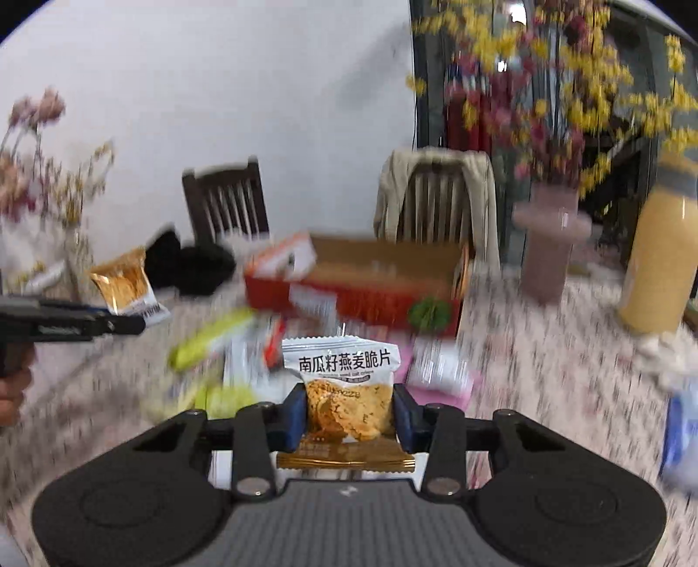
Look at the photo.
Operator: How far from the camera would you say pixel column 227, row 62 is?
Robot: Roughly 35.4 inches from the viewpoint.
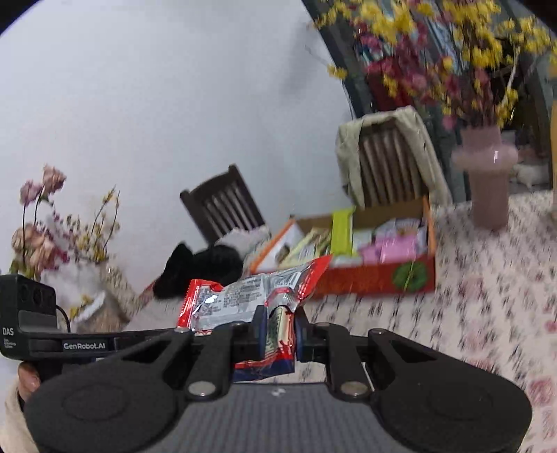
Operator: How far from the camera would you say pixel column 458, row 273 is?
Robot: Roughly 13.3 inches from the viewpoint.
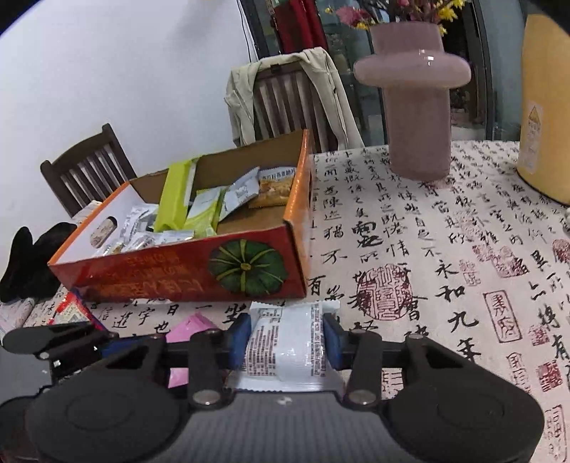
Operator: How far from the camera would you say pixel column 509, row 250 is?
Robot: Roughly 6.8 inches from the viewpoint.
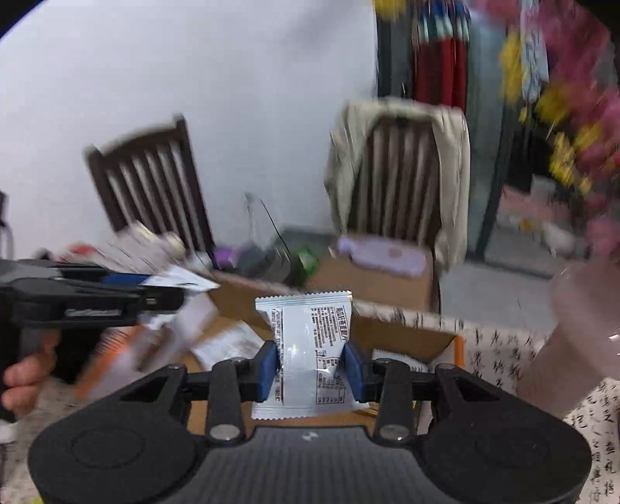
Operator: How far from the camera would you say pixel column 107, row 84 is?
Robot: Roughly 20.1 inches from the viewpoint.
